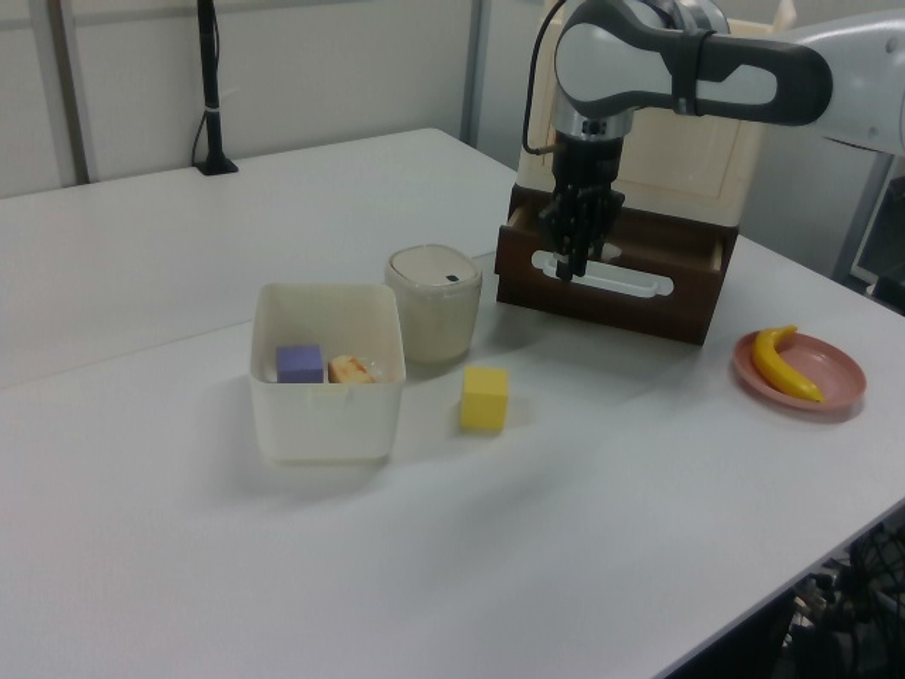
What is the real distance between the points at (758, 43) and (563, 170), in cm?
30.3
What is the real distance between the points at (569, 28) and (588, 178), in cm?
20.0
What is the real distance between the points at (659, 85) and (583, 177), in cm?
21.8
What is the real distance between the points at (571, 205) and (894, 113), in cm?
38.1
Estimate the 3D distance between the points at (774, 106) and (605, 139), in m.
0.272
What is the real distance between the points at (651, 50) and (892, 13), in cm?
17.8
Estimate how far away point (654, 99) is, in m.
0.726
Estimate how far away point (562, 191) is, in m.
0.948
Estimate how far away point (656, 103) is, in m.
0.727
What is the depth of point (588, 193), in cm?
96.6
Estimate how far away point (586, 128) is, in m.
0.895
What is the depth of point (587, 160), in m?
0.919
